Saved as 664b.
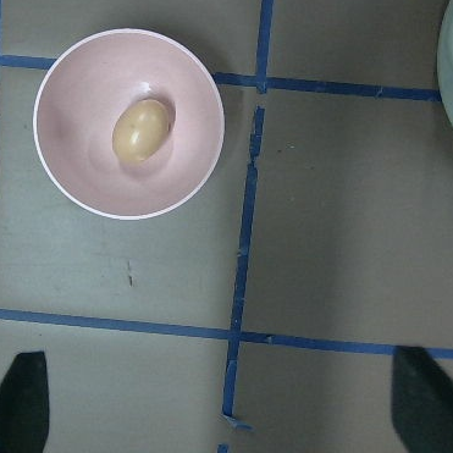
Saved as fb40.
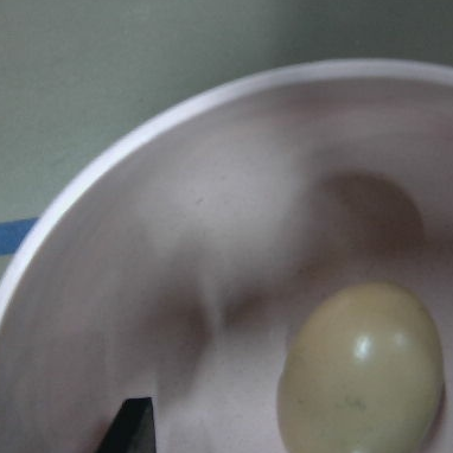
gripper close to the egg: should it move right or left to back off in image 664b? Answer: Right
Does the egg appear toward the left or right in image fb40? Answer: Right
